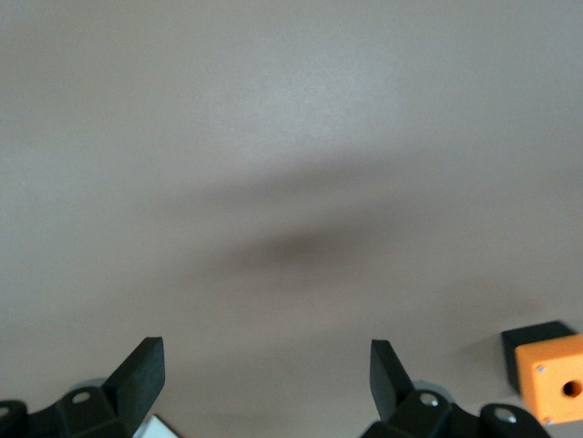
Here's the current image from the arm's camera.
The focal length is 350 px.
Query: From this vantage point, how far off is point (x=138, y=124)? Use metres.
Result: That's 0.385 metres.
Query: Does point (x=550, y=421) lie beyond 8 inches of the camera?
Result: Yes
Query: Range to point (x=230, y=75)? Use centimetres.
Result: Depth: 36.9 centimetres.
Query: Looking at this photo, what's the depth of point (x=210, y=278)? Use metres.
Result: It's 0.422 metres away.
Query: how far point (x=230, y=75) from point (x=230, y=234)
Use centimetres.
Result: It's about 17.4 centimetres.
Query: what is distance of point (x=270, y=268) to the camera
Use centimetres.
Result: About 41.6 centimetres from the camera.
